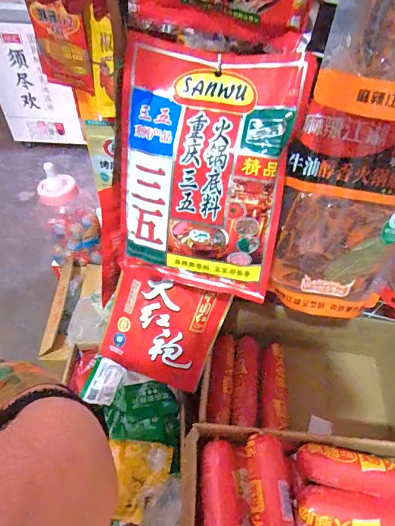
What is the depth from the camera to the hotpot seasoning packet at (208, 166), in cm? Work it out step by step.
Edge pixels: (218, 54), (220, 293)
True size parallel to the image plane ≈ 25.4 cm
Apparent size = √((220 − 218)² + (293 − 54)²) = 239 px
Focal length ≈ 350 px
Distance from the camera = focal length × true size ÷ apparent size = 350 × 25.4 ÷ 239 = 37.2 cm
